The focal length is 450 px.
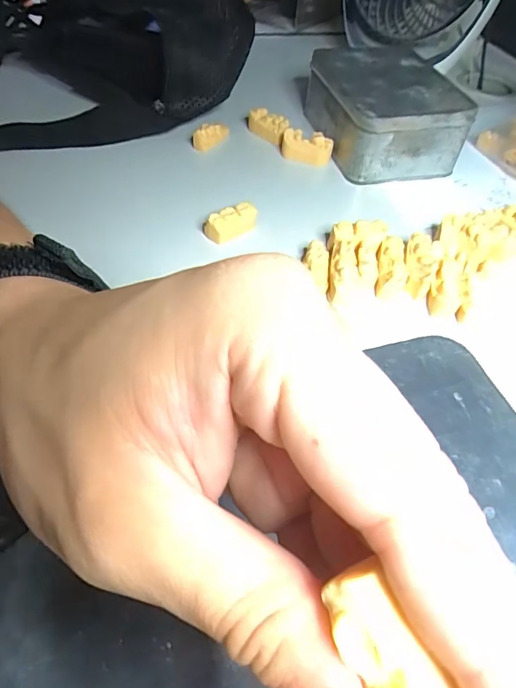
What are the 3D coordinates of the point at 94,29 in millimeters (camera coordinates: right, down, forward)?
(-132, -254, 363)

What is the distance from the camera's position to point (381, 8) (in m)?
0.44

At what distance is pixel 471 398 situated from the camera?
225 mm

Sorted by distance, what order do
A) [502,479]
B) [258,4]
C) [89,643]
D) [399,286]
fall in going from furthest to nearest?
[258,4]
[399,286]
[502,479]
[89,643]

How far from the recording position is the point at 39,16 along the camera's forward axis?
383 mm

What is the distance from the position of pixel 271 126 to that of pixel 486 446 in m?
0.29

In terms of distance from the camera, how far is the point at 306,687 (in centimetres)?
7.0

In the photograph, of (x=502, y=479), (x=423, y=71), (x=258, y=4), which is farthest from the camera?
(x=258, y=4)

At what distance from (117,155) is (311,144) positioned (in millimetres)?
156

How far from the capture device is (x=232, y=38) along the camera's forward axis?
37.4 cm

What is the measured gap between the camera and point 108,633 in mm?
155

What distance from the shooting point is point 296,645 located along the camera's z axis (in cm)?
7.2

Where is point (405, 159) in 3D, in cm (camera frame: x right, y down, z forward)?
(11.0, -13.8, 33.6)

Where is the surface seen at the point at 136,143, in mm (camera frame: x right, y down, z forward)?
(-97, -160, 359)

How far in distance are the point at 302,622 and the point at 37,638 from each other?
0.413ft

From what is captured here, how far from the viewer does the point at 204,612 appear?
77mm

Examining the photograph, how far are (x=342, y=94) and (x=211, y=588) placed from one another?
1.134 ft

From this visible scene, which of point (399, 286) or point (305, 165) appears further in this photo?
point (305, 165)

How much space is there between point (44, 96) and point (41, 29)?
0.171 ft

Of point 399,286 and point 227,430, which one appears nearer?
point 227,430

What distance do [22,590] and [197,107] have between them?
34.4 cm

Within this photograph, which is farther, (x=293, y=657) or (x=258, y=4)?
(x=258, y=4)

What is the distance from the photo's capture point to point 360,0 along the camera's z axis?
438 mm
